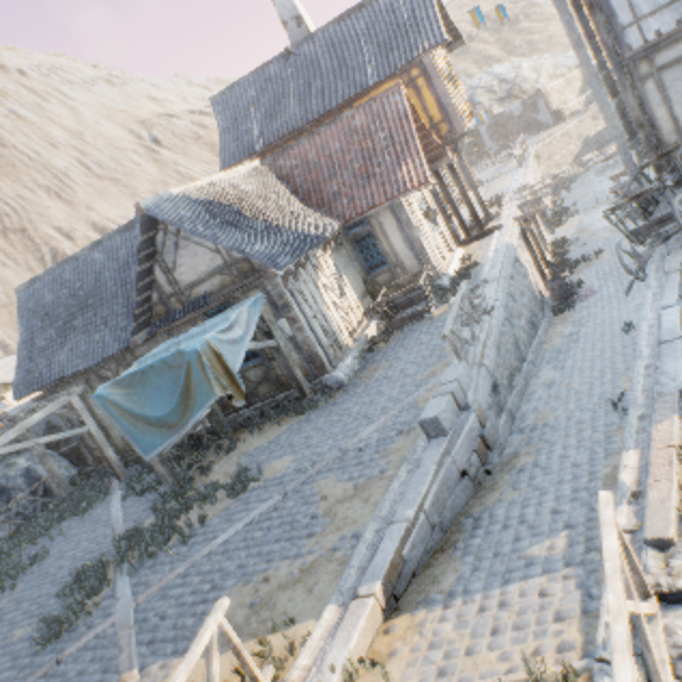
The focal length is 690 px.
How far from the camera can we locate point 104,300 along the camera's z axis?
20.7 meters

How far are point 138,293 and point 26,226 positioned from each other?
67.1m

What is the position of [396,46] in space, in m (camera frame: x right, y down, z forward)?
(2.09, -10.82, 24.72)

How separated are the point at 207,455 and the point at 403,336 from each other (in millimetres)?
6142

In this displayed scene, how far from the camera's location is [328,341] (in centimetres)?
1851

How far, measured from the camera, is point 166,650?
10277 mm

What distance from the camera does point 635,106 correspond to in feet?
53.4

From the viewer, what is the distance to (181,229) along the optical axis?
1702cm

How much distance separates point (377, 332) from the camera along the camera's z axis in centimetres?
2089

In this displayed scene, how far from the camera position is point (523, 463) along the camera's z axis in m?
11.7

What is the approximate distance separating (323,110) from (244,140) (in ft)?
12.2

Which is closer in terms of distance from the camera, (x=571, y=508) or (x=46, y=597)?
(x=571, y=508)

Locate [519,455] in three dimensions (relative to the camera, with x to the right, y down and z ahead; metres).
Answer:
(3.21, 2.01, 12.23)

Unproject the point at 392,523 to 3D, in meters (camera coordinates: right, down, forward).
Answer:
(0.76, 2.58, 9.88)

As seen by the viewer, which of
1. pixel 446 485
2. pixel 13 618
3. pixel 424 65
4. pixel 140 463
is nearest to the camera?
pixel 446 485

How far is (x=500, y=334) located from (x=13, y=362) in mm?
31578

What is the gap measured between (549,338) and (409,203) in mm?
6132

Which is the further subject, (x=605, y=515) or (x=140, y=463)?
(x=140, y=463)

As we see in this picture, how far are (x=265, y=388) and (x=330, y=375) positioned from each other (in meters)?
1.99

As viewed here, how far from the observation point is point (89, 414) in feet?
66.2

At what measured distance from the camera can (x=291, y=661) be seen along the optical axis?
8479 mm

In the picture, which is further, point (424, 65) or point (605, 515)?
point (424, 65)

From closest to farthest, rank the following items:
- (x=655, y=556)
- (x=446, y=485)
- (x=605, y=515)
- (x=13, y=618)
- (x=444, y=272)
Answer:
(x=605, y=515) < (x=655, y=556) < (x=446, y=485) < (x=13, y=618) < (x=444, y=272)
